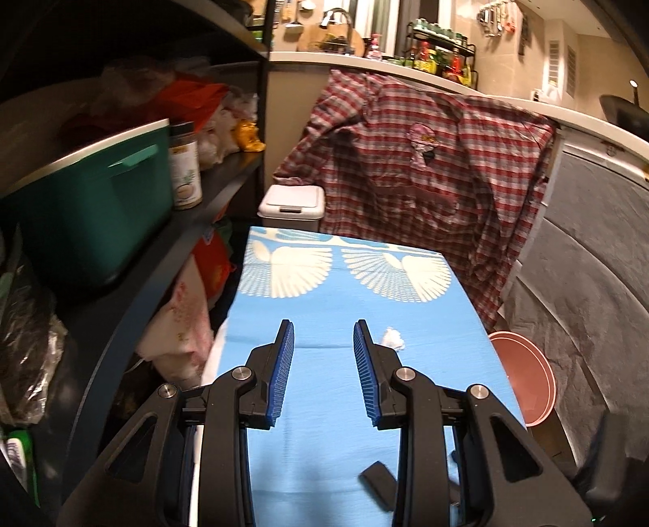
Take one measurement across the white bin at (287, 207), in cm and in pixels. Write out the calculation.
True size ~ 18.7 cm
Edge pixels: (261, 203), (324, 209)
Apparent size = sqrt((324 - 261)**2 + (209 - 203)**2) = 63 px
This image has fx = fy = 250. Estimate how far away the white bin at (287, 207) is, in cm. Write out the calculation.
Depth = focal length * true size / apparent size = 250 * 18.7 / 63 = 74.2 cm
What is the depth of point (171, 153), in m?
0.31
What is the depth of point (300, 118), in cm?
72.7
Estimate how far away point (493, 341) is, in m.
0.46
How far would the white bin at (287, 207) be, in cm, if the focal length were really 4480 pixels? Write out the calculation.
Depth = focal length * true size / apparent size = 4480 * 18.7 / 63 = 1329.8 cm
